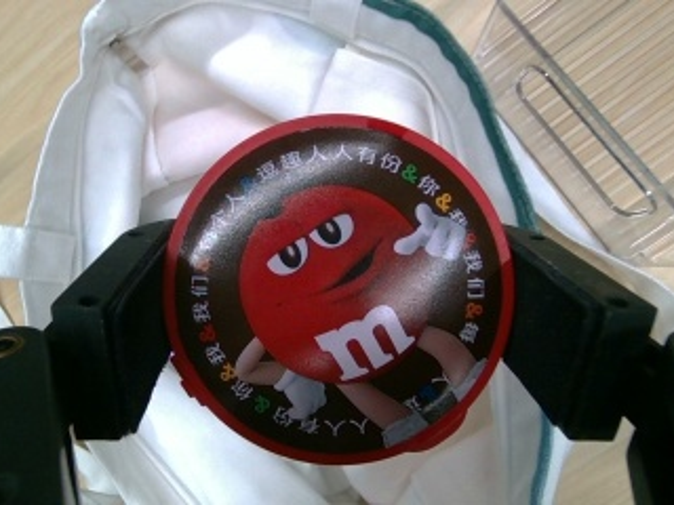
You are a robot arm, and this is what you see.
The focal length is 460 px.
The round red candy tin at pixel <340, 268> width, in inches? Roughly is fine.
Answer:
About 2 in.
What depth does the camera see the round red candy tin at pixel <340, 268> at, in inches? Roughly is fine.
Answer:
About 3 in.
